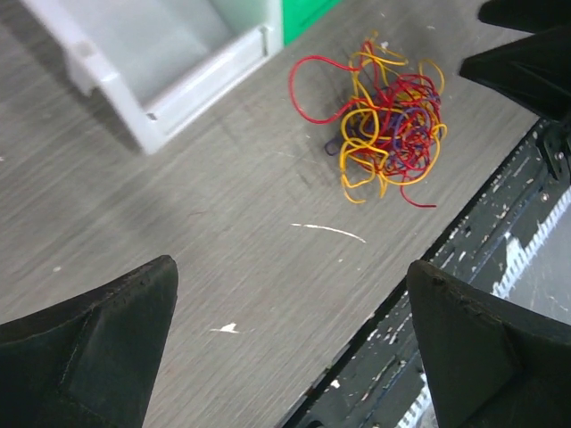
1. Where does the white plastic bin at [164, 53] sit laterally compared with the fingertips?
8.7 cm left.
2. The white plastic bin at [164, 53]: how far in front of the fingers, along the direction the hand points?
17.0 cm.
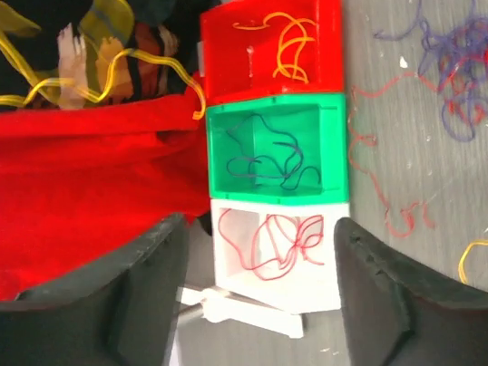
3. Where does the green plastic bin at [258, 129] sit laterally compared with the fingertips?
0.7 cm left.
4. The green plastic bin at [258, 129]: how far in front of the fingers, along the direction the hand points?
32.0 cm.
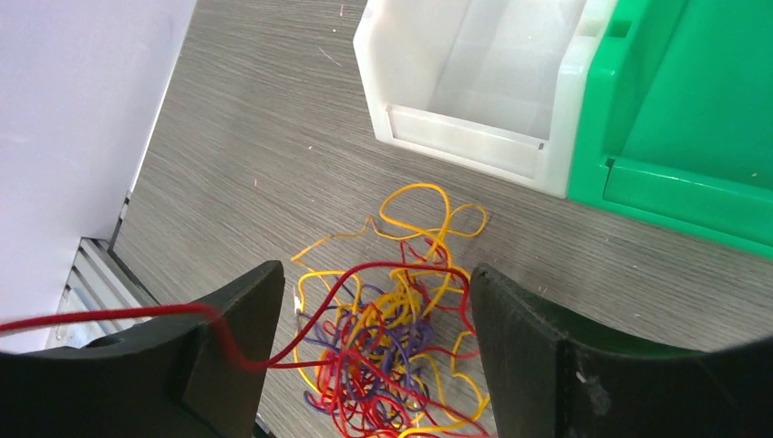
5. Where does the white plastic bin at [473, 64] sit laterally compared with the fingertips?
6.3 cm right.
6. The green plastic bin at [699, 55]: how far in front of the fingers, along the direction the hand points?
10.1 cm.
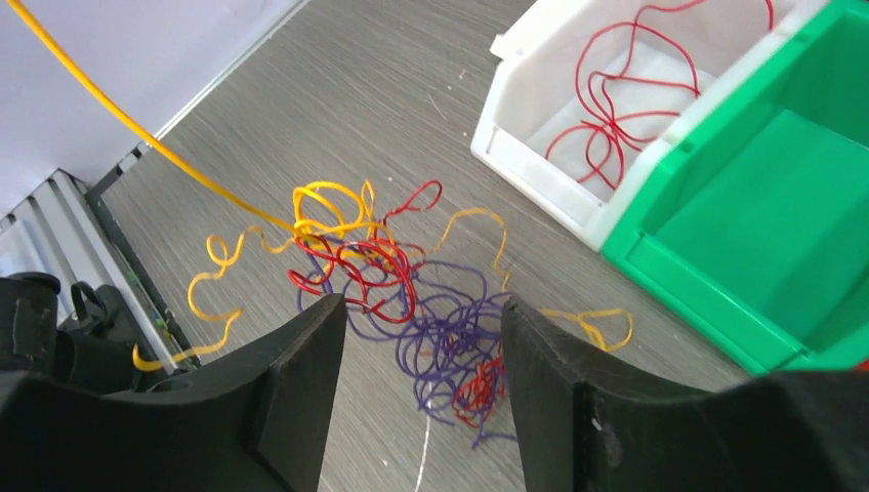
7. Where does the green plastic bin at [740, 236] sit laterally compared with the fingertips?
20.0 cm right.
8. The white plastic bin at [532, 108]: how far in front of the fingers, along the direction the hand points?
20.9 cm.
